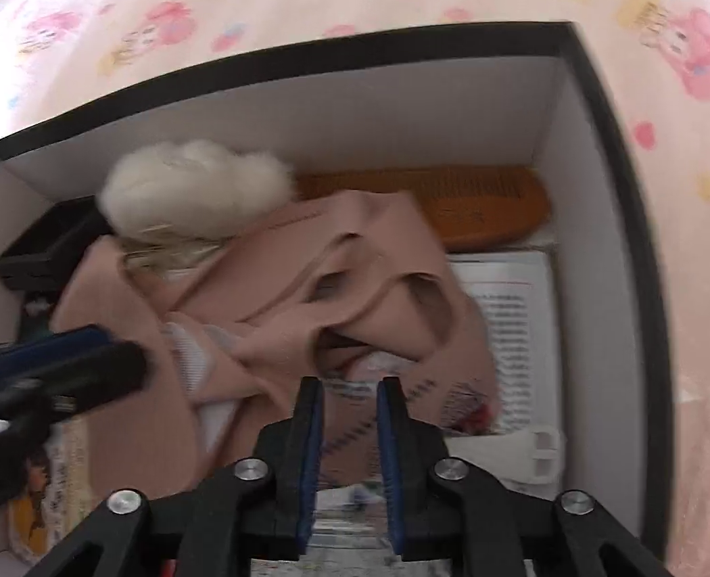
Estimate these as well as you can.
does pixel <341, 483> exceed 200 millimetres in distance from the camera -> Nope
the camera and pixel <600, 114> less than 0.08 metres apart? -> Nope
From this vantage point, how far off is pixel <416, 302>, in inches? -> 5.5 inches
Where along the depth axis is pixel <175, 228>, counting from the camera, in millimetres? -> 166 millimetres
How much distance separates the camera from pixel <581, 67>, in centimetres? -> 10.5 centimetres
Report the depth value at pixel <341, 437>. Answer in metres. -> 0.132 metres
